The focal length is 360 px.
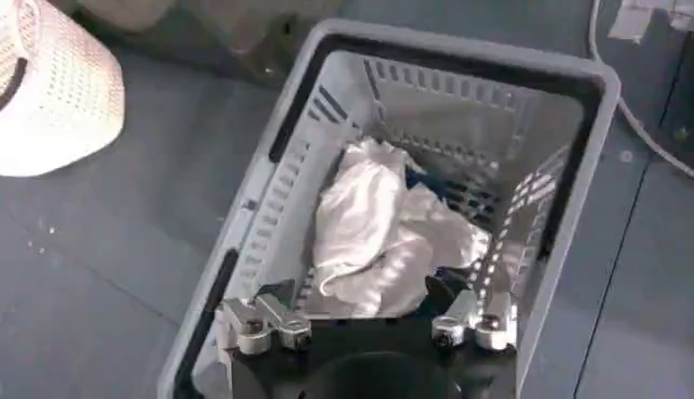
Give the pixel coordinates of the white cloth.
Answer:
[380, 232]

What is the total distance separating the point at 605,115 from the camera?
0.653 meters

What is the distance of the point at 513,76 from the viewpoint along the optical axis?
74.5 centimetres

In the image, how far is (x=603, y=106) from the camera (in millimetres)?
657
